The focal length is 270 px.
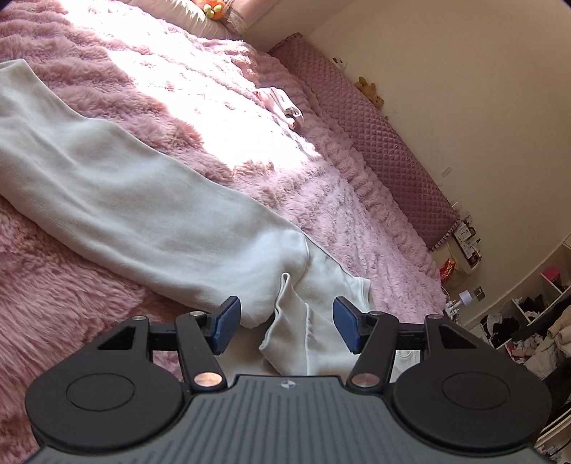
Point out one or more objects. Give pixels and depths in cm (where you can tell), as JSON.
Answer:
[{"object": "bunched ribbed cuff", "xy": [291, 329], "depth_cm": 24.3}, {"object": "bedspread", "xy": [250, 117]}]

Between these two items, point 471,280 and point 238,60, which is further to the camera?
point 471,280

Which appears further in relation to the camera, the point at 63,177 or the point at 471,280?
the point at 471,280

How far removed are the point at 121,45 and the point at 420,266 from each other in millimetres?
1768

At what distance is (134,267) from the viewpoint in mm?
159

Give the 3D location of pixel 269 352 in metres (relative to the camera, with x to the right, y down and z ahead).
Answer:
(-0.013, 0.097, 0.202)

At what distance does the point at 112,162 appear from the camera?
0.211 meters

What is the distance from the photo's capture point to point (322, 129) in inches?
62.98

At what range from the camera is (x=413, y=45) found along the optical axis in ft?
5.852

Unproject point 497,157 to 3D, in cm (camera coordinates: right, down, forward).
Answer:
(195.6, -70.3, 183.8)

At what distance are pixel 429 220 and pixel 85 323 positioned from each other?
7.299 ft

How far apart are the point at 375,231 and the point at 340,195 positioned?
341 millimetres

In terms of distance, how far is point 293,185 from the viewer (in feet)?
2.033

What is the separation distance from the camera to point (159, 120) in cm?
32.4

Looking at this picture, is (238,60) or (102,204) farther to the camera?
(238,60)

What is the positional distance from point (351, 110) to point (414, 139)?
64.7 cm

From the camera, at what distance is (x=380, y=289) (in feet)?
2.031

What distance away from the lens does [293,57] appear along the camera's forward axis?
6.041 ft
